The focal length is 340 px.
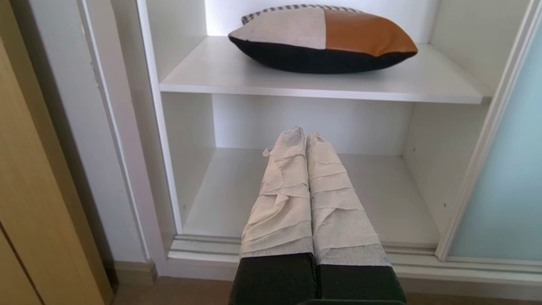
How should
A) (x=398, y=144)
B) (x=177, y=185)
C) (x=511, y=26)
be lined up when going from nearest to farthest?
1. (x=511, y=26)
2. (x=177, y=185)
3. (x=398, y=144)

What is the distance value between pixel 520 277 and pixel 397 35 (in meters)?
0.66

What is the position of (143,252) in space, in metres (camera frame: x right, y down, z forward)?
(-0.301, 0.237, 0.797)

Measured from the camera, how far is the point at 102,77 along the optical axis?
23.00 inches

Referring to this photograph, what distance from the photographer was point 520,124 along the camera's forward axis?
66.8 cm

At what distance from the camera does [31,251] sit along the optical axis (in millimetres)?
667

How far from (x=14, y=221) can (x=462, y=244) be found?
0.98 meters

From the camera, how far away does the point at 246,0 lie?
100.6cm

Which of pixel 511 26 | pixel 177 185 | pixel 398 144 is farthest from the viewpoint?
pixel 398 144

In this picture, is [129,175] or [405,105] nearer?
[129,175]

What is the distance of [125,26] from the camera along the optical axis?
574 millimetres

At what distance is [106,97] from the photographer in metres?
0.60

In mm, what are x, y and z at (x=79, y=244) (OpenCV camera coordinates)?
(-371, 178, 653)

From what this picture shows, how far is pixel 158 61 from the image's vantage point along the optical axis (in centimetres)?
68.8

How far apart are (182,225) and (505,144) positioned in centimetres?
77.5

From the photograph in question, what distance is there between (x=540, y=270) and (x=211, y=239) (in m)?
0.83

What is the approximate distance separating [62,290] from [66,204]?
25.7 centimetres

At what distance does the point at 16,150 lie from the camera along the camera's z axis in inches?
21.43

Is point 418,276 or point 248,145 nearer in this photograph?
point 418,276

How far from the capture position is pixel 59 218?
2.024ft

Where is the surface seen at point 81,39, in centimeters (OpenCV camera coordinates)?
(-30.4, -18.1, 54.3)

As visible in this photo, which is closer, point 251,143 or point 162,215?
point 162,215

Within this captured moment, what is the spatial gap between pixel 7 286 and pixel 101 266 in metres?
0.21
